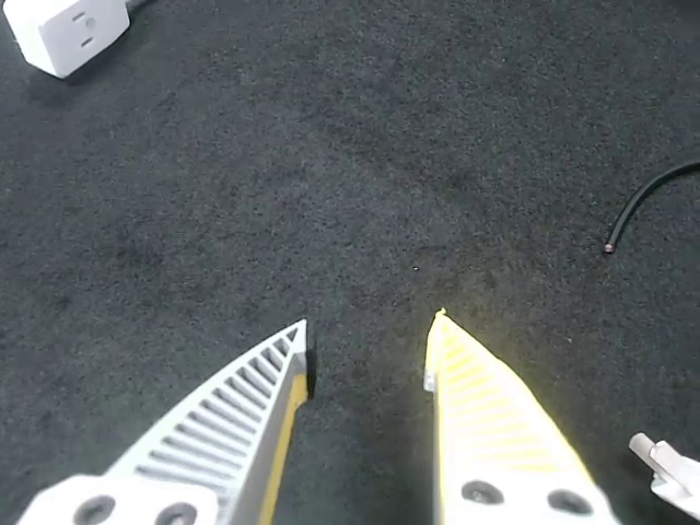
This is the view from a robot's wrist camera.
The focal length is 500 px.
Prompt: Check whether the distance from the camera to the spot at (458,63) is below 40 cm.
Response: Yes.

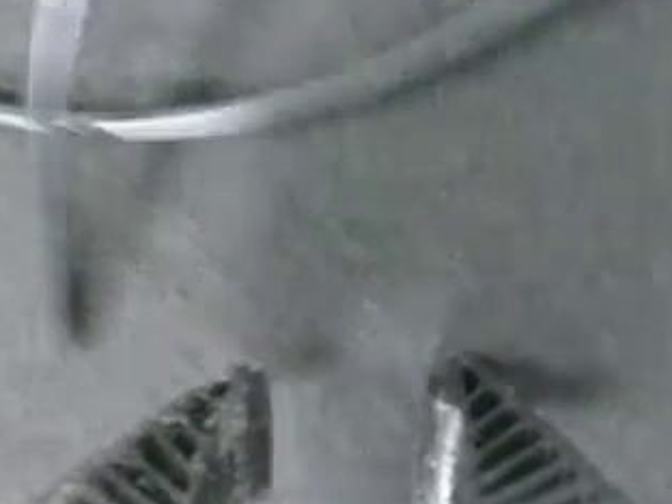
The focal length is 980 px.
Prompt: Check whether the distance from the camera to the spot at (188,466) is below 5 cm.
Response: No.

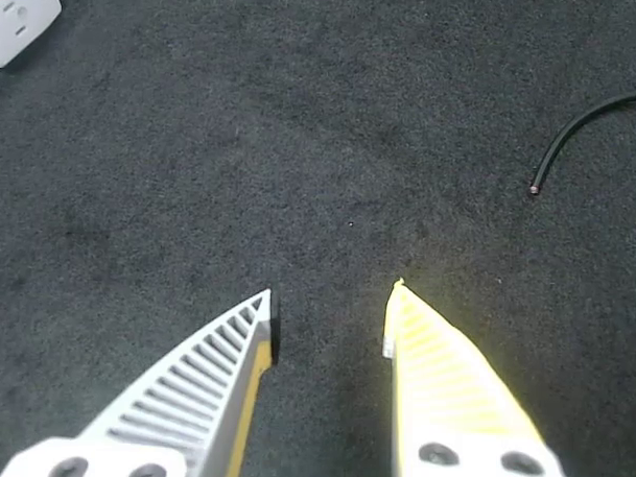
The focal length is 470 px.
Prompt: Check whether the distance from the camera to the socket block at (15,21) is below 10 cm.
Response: No.

